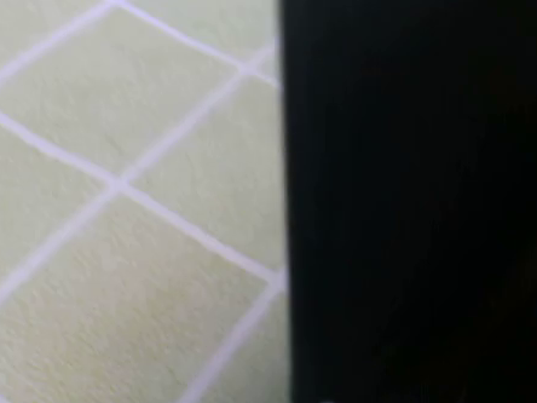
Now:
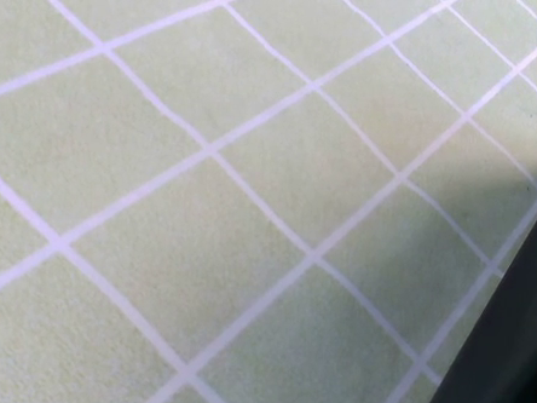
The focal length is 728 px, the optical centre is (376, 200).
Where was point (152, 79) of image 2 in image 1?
[34, 118]
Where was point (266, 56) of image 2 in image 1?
[179, 49]
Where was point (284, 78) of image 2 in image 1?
[206, 69]
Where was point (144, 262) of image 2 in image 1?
[46, 352]
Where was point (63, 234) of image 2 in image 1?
out of view
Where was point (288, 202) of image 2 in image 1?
[232, 222]
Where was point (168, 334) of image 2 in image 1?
out of view
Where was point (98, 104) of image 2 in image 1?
out of view
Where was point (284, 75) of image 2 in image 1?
[205, 66]
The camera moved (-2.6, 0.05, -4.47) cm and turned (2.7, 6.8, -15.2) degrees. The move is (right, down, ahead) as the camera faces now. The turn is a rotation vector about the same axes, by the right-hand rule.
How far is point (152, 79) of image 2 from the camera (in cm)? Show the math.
Match in image 1: (34, 118)
Lens distortion: small
With the camera's turn undone = (34, 118) rotated by (-2.7, -6.8, 15.2) degrees = (-42, 45)
Parallax in x = -42 - 152 = -194 px
Pixels from centre = -42 - 376 = -418 px
Depth = (focal length × move right - pixels from centre × move ahead) / parallax = (728 × (-2.6) - (-418) × (-4.47)) / (-194) = (-1892.8 - 1868.46) / (-194) = -3761.26 / (-194) = 19.4 cm
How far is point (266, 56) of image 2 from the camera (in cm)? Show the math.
Match in image 1: (179, 49)
Lens distortion: small
With the camera's turn undone = (179, 49) rotated by (-2.7, -6.8, 15.2) degrees = (130, 20)
Parallax in x = 130 - 266 = -136 px
Pixels from centre = 130 - 376 = -246 px
Depth = (focal length × move right - pixels from centre × move ahead) / parallax = (728 × (-2.6) - (-246) × (-4.47)) / (-136) = (-1892.8 - 1099.62) / (-136) = -2992.42 / (-136) = 22.0 cm
